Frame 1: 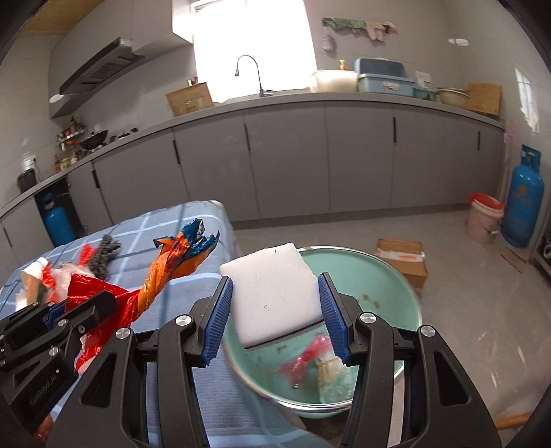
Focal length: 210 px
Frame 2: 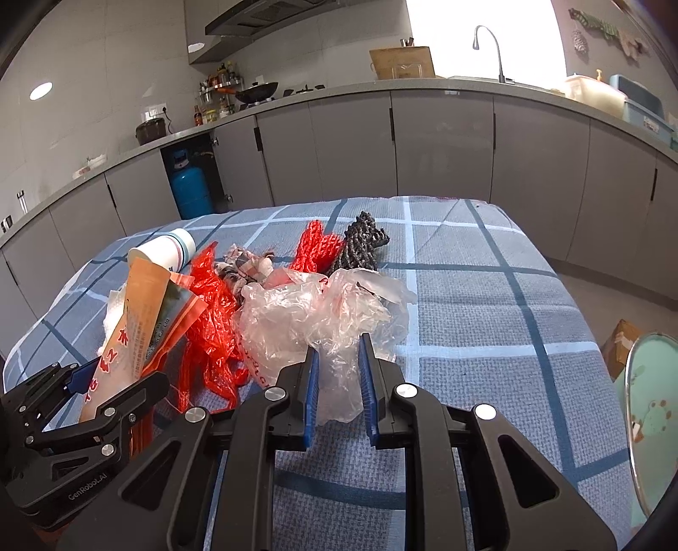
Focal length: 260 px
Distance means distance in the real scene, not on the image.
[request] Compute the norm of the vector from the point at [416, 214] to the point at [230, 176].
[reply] about 1.666 meters
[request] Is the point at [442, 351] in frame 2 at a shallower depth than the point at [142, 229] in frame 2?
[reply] yes
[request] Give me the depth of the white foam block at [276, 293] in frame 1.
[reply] about 0.114 meters
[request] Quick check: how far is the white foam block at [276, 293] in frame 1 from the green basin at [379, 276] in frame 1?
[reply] about 0.198 meters
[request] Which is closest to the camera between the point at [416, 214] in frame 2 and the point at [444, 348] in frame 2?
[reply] the point at [444, 348] in frame 2
